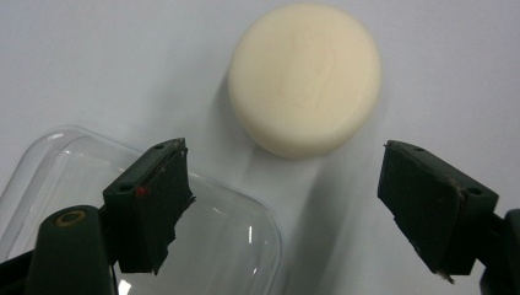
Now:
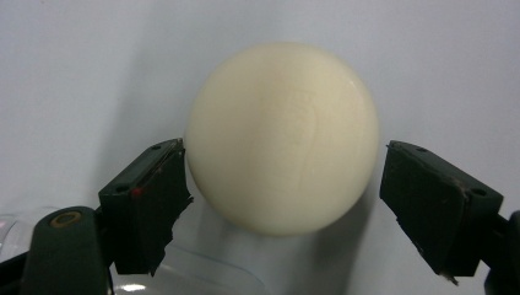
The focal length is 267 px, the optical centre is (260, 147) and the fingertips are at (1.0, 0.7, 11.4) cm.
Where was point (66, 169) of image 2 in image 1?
[119, 104]
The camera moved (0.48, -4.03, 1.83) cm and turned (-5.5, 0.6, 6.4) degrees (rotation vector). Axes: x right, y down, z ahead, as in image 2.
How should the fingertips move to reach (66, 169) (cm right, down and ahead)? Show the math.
Match in image 1: (119, 104)
Lens distortion: small
With the camera's turn undone = (119, 104) rotated by (5.5, -0.6, -6.4) degrees = (107, 94)
Parallax in y = 94 − 169 = -75 px
Pixels from centre = 94 − 147 = -53 px
Depth = (focal length × move down − pixels from centre × move ahead) ÷ parallax = (267 × (-4.03) − (-53) × 1.83) ÷ (-75) = (-1076.01 − (-96.99)) ÷ (-75) = -979.02 ÷ (-75) = 13.1 cm
Right of the camera = (x − centre x) × depth ÷ focal length = (66 − 260) × 13.1 ÷ 267 = -9.5 cm
Down from the camera = (y − centre y) × depth ÷ focal length = (169 − 147) × 13.1 ÷ 267 = 1.1 cm
Offset = (right, down, depth) − fingertips = (-9.5, 1.1, 13.1) − (1.0, 0.7, 11.4) = (-10.5, 0.4, 1.7) cm
Would closing now pinch that exact spot? no
